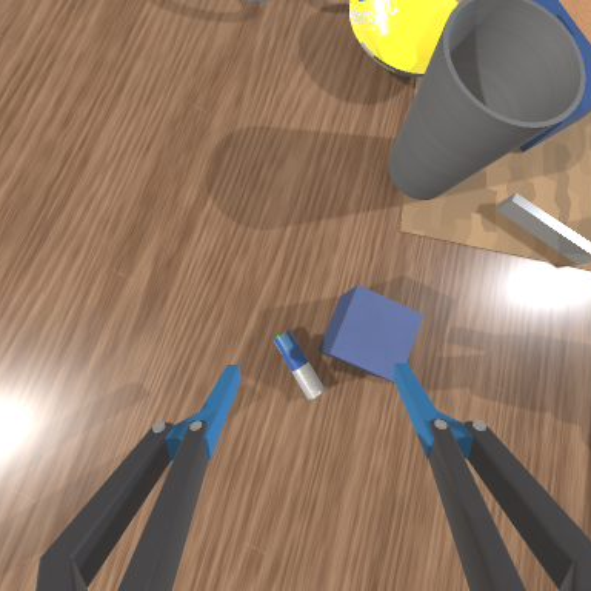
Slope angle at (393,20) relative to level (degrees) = 36
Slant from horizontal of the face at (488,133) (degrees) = 83
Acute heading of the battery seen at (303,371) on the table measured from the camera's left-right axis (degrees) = 59
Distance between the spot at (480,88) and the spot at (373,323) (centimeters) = 19
